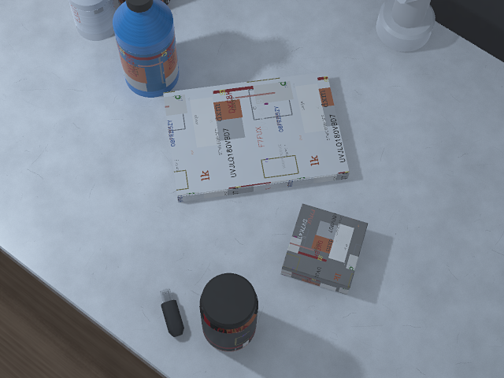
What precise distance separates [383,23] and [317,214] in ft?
0.910

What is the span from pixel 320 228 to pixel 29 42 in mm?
453

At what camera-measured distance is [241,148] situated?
1004mm

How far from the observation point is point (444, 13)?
1.358 m

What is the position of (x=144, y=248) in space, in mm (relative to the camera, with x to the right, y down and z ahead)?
(-125, 69, 969)

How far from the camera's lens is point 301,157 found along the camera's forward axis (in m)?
1.001

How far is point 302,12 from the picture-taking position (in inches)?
43.46

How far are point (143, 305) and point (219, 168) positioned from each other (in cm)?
18.4

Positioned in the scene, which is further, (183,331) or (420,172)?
(420,172)

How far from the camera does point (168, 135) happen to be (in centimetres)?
102.8

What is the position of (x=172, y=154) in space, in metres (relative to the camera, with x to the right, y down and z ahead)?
(-0.096, -0.041, 0.999)

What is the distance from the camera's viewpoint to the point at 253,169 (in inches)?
39.11

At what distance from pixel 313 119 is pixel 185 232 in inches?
8.30

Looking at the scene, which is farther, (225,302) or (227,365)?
(227,365)

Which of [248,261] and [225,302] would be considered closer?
[225,302]

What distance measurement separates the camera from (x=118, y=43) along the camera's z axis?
0.964 metres

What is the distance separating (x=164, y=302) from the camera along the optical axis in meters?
0.929
